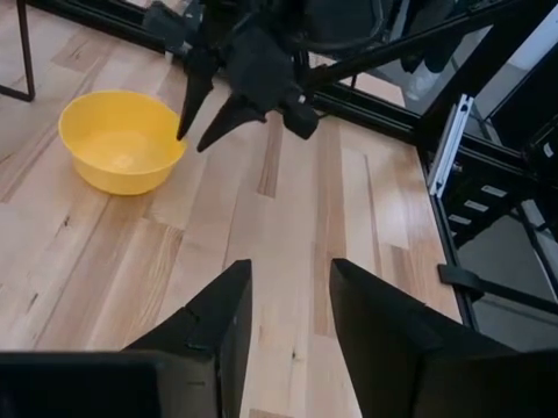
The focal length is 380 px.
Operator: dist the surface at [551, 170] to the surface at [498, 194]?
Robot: Approx. 90 millimeters
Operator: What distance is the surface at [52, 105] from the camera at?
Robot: Approx. 407 millimeters
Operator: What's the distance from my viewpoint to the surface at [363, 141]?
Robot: Approx. 584 millimeters
